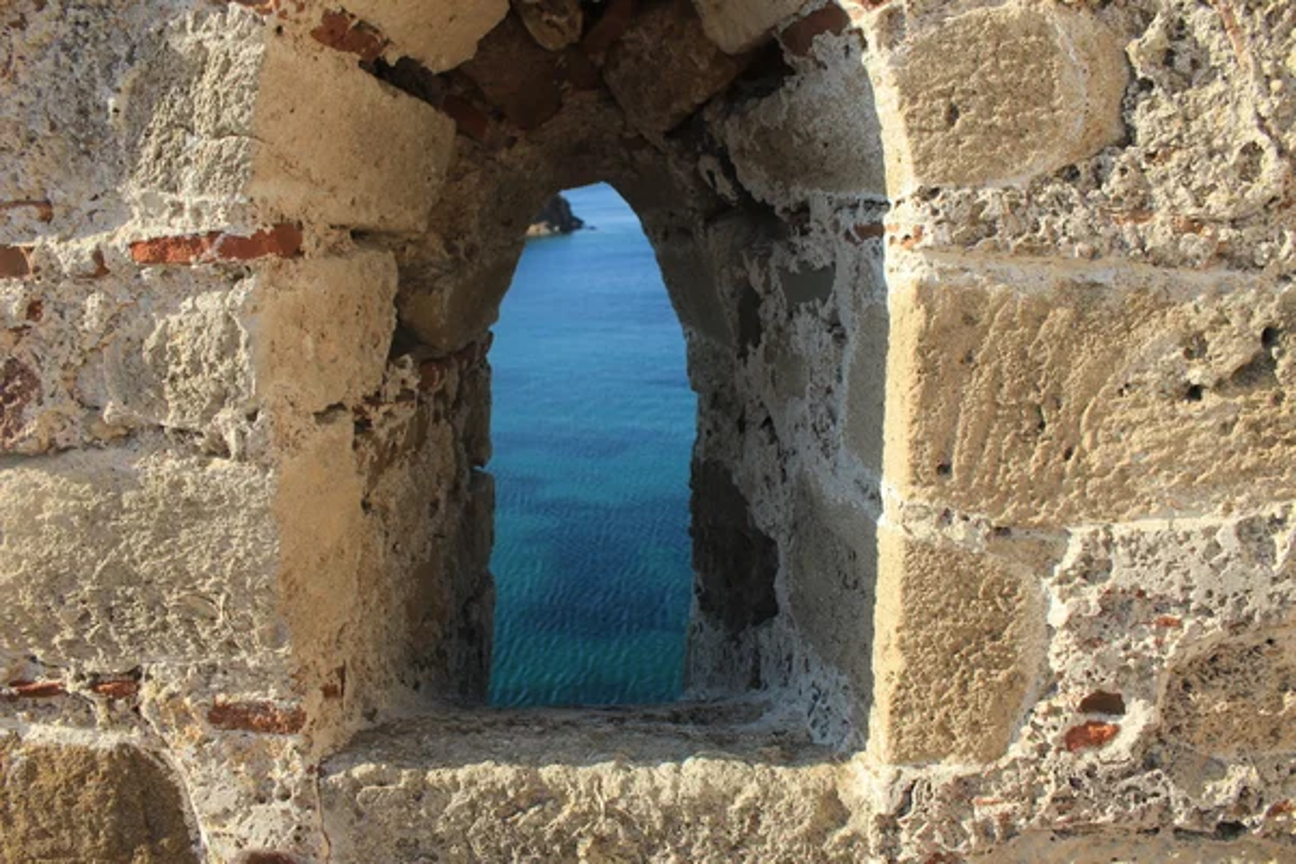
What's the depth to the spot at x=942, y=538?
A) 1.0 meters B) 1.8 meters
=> B
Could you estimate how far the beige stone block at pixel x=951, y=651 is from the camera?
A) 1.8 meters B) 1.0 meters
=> A
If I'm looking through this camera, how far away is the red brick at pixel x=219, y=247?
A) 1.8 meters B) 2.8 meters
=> A
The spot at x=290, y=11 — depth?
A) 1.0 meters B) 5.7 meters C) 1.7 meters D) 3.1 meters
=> C
